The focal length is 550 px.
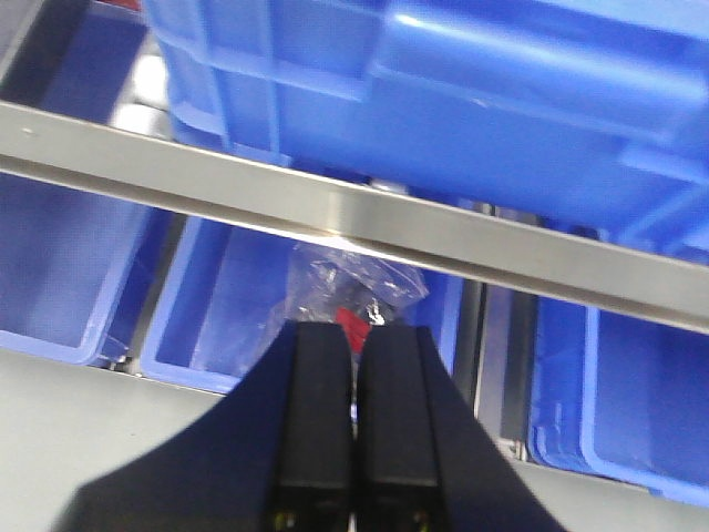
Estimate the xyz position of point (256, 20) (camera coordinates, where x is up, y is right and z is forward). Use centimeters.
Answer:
(7.7, -3.0, 19.2)

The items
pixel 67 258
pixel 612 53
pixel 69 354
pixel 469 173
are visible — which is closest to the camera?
pixel 612 53

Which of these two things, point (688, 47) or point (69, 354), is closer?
point (688, 47)

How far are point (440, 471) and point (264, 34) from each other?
16.1 centimetres

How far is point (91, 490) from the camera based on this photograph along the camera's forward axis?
2.44 inches

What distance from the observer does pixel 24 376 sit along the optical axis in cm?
92.5

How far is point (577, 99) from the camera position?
183 mm

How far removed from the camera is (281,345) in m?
0.105

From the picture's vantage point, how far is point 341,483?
0.074 m

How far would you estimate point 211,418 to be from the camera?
0.081 m

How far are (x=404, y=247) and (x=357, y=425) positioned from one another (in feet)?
0.840

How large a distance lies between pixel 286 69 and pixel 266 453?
167 mm

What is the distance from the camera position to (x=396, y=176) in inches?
10.75

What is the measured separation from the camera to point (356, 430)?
8.7cm

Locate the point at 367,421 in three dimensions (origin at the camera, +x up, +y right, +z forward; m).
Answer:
(-0.028, 0.004, 0.086)

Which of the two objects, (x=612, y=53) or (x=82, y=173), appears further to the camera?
(x=82, y=173)

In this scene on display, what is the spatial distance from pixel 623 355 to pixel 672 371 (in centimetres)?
7.6
